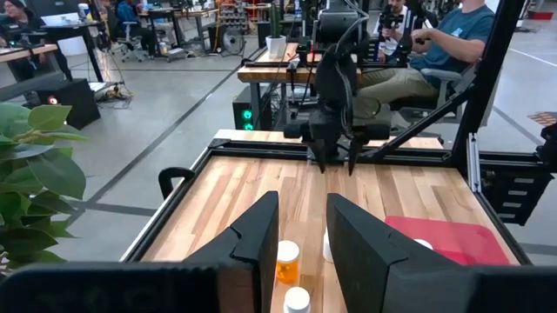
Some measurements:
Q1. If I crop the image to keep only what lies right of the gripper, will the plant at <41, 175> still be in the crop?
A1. no

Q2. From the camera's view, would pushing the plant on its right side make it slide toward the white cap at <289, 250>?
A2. no

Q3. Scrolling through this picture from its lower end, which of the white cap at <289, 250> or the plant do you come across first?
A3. the white cap

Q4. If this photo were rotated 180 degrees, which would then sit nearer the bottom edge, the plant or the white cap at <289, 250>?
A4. the plant

